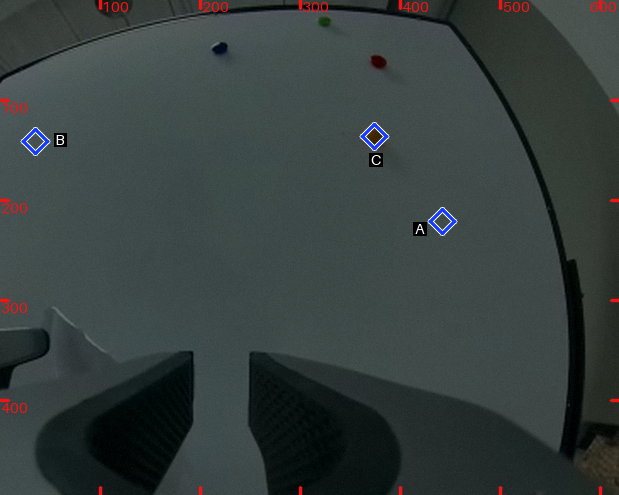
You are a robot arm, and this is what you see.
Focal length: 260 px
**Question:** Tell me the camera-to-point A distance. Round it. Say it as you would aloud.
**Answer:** Fourteen inches.

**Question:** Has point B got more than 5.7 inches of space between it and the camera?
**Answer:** Yes.

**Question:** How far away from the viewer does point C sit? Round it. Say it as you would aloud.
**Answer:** Fourteen inches.

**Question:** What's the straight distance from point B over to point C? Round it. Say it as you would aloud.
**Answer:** Twenty-three inches.

